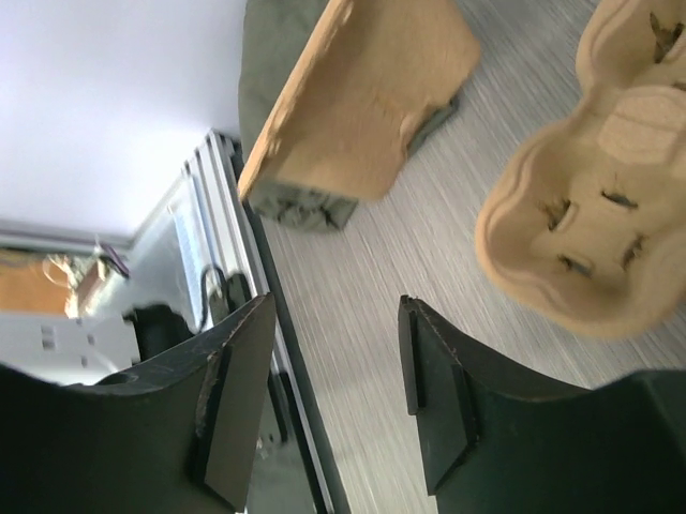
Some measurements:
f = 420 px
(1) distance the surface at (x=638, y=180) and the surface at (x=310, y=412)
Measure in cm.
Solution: Looks like 32.7 centimeters.
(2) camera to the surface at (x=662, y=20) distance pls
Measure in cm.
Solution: The surface at (x=662, y=20) sits about 22.3 centimeters away.
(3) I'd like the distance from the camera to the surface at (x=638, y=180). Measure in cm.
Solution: Depth: 21.3 centimeters.
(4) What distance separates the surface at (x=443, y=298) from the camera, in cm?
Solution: The surface at (x=443, y=298) sits about 32.3 centimeters away.
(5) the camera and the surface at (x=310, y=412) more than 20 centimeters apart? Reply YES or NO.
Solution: YES.
